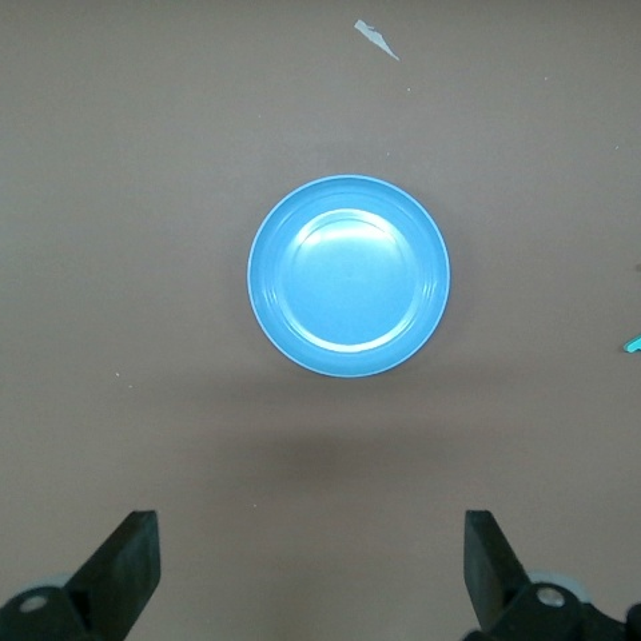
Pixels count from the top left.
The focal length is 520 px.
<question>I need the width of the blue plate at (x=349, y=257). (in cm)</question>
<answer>Approx. 19.8 centimeters</answer>
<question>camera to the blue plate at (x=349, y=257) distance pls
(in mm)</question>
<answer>Approx. 520 millimeters</answer>
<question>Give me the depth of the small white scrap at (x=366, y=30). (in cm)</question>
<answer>Approx. 50.1 centimeters</answer>
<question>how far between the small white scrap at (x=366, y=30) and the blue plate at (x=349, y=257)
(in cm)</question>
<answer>Approx. 22.1 centimeters</answer>
